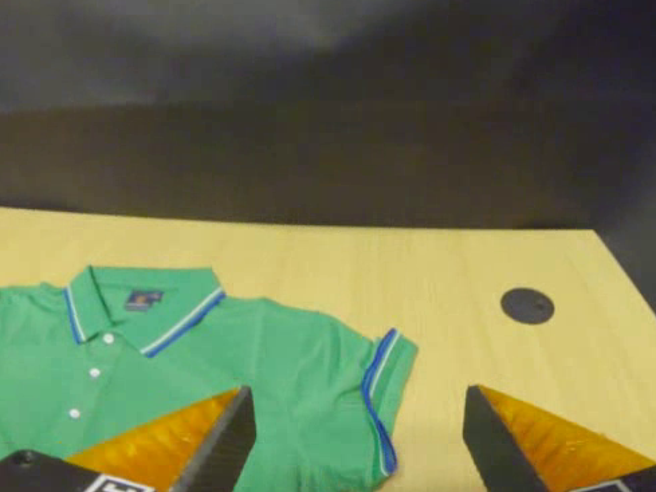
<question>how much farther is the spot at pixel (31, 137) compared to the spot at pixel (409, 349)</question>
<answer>The extra depth of the spot at pixel (31, 137) over the spot at pixel (409, 349) is 12.7 centimetres.</answer>
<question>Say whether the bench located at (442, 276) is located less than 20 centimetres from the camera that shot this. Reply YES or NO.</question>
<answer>NO</answer>
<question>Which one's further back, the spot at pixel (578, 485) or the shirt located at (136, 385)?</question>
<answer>Between the spot at pixel (578, 485) and the shirt located at (136, 385), the greater distance from the camera belongs to the shirt located at (136, 385).</answer>
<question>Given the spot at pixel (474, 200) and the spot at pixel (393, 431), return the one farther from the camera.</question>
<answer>Comparing the spot at pixel (474, 200) with the spot at pixel (393, 431), the object at greater depth is the spot at pixel (474, 200).</answer>
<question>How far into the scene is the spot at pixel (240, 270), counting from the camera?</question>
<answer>The scene depth at the spot at pixel (240, 270) is 44.9 centimetres.</answer>
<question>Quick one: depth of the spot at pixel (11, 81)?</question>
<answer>The spot at pixel (11, 81) sits 42.1 centimetres from the camera.</answer>
